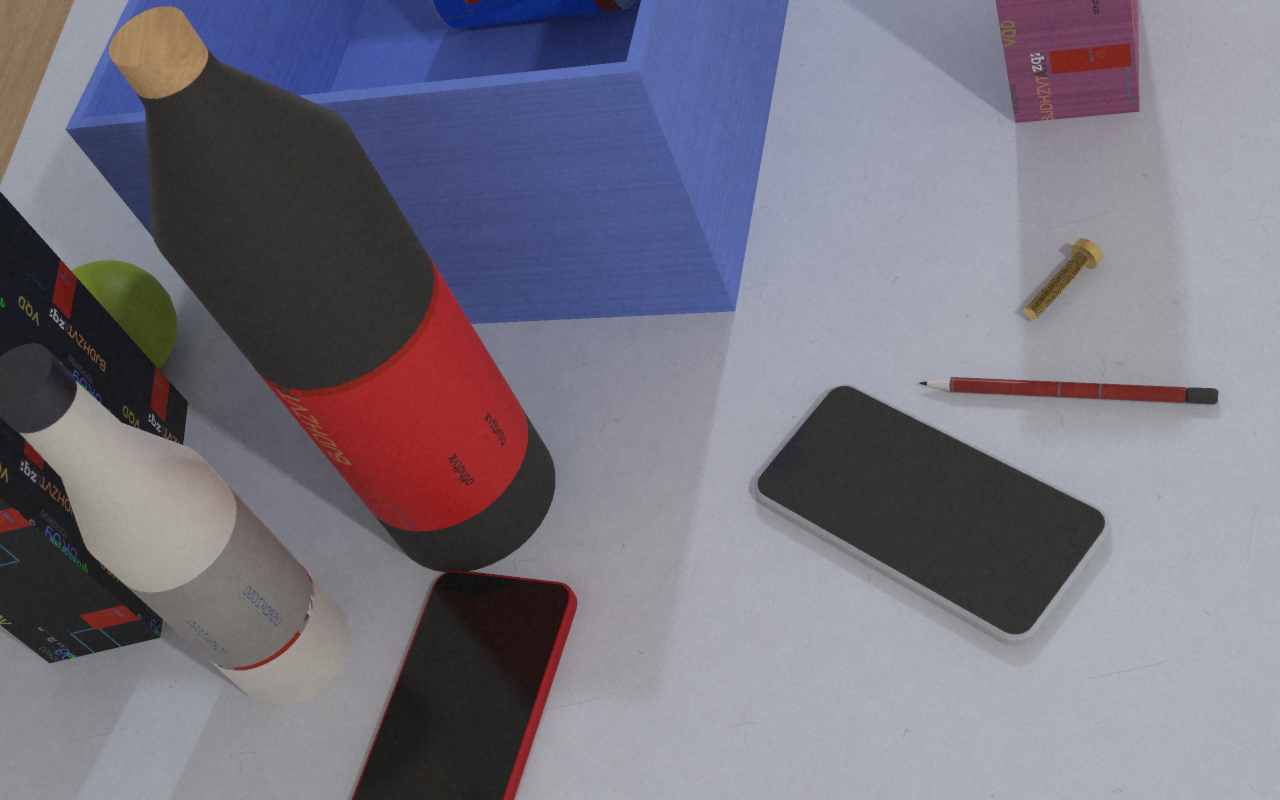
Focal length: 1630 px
[request] What's the actual width across the bottle seen at (333, 300) in millimetres? A rough figure will do. Format: JSON
[reply] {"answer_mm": 85}
[request] Tell me which of the bottle seen at (333, 300) and the bolt seen at (1065, 276) is more distant from the lens. Format: JSON
[reply] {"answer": "bolt"}
[request] Find the distance between the phone seen at (934, 513) and the camera. I need it in millimetres. A rough figure will do. Format: JSON
[reply] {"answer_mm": 723}
[request] Tell me how far into the scene the pen sits, measured from the camera. I need it in millimetres. A rough figure will do. Format: JSON
[reply] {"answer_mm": 740}
